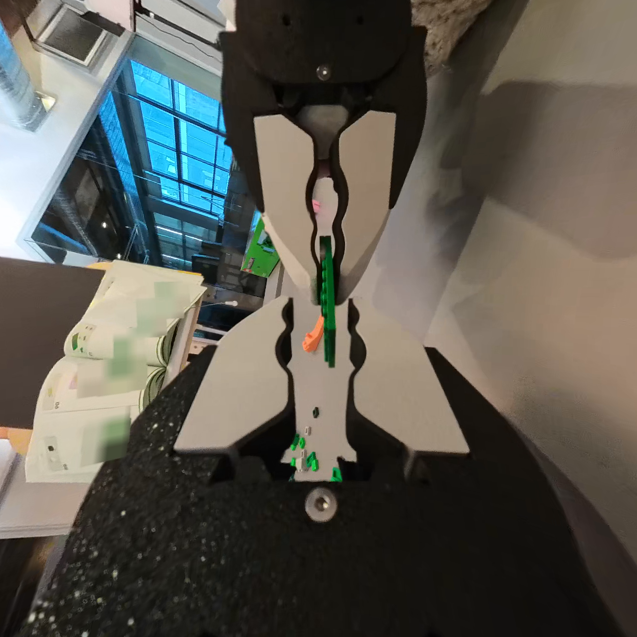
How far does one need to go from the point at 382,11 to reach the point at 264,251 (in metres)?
0.53

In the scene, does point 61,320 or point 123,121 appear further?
point 123,121

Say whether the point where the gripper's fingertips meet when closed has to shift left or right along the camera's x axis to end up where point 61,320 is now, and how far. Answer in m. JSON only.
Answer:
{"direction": "left", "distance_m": 0.456}

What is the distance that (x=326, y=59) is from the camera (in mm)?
112

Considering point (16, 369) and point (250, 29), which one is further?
point (16, 369)

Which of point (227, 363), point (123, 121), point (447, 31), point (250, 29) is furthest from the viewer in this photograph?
point (123, 121)

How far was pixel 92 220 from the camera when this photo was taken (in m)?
3.87

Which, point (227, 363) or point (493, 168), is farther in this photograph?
point (493, 168)

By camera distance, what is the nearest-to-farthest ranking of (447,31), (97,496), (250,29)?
1. (97,496)
2. (250,29)
3. (447,31)

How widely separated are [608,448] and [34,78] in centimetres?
439.4

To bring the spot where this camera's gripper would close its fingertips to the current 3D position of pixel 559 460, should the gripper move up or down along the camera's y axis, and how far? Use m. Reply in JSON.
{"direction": "down", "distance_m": 0.056}

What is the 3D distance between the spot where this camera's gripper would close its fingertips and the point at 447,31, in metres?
0.19

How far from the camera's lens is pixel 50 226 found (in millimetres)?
3146

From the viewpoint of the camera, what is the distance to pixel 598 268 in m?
0.09

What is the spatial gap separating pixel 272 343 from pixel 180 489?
50 mm

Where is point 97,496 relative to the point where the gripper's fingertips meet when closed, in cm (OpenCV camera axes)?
(-4.5, 4.5, -9.0)

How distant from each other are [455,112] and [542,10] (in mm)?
51

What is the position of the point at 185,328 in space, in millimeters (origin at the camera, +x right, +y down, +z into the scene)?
(-241, 19, 485)

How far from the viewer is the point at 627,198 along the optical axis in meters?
0.09

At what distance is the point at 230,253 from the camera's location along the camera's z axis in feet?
15.06

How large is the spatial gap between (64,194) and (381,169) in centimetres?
464.3

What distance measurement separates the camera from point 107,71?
2.88m

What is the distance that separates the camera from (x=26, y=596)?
2.60 metres

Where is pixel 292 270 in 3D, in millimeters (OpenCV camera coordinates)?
(-14, -26, 143)

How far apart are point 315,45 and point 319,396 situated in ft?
0.83

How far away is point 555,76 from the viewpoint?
0.12m

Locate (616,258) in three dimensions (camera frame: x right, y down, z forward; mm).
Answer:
(97, -20, 87)
